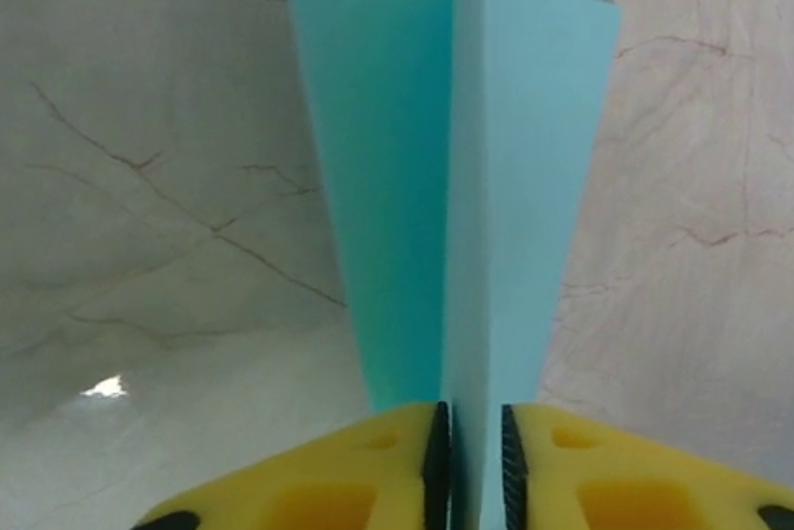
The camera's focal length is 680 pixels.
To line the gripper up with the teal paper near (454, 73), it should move 3 millimeters left and 36 millimeters up.
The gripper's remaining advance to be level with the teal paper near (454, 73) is 49 millimeters.
